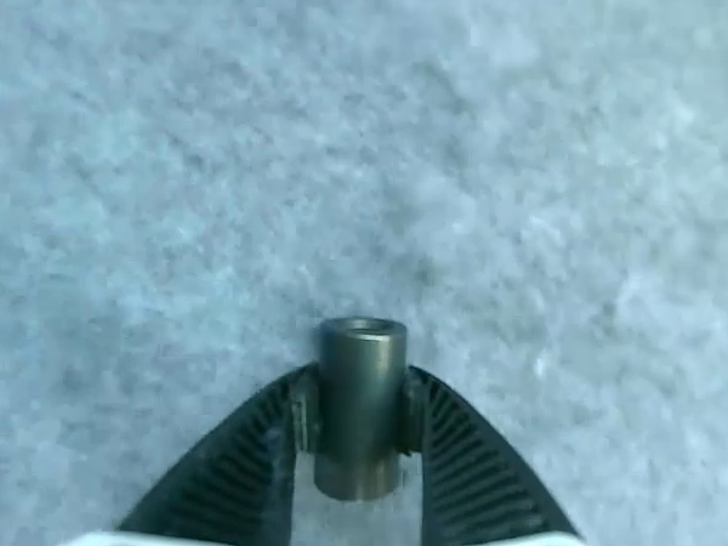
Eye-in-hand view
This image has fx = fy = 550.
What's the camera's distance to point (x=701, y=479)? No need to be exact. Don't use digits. Five inches.
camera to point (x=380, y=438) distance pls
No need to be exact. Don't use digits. Four inches.
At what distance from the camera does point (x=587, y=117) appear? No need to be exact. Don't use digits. Five inches.
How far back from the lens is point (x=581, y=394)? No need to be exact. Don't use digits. Five inches.
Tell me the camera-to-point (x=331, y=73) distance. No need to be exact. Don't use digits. Five inches.
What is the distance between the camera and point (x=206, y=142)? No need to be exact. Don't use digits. Five inches.
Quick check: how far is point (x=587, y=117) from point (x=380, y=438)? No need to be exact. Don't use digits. Three inches.
